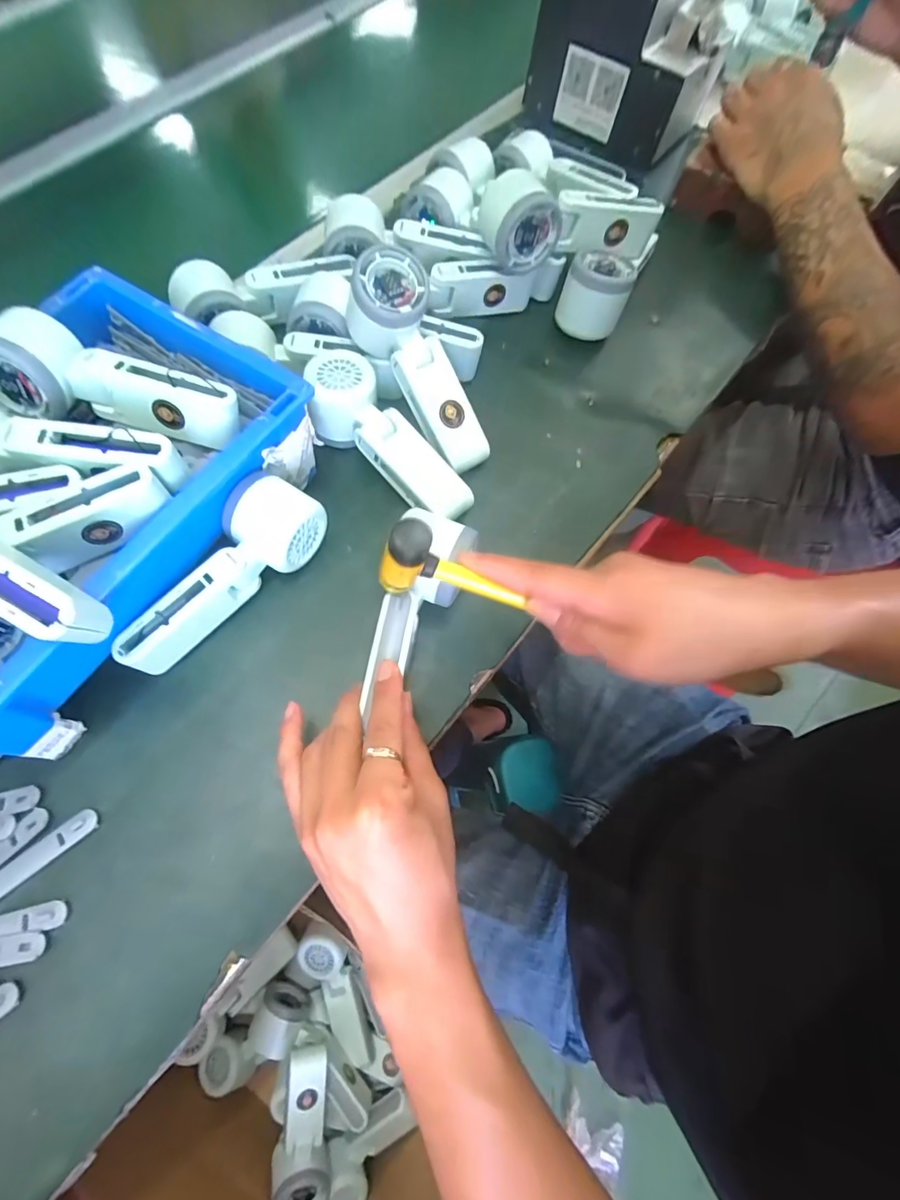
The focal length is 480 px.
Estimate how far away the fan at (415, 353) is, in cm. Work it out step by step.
Edges: (375, 245), (459, 473)
Real size ≈ 19.7 cm
Size in pixels = √((459 − 375)² + (473 − 245)²) = 243 px
Distance = focal length × real size ÷ size in pixels = 480 × 19.7 ÷ 243 = 38.9 cm
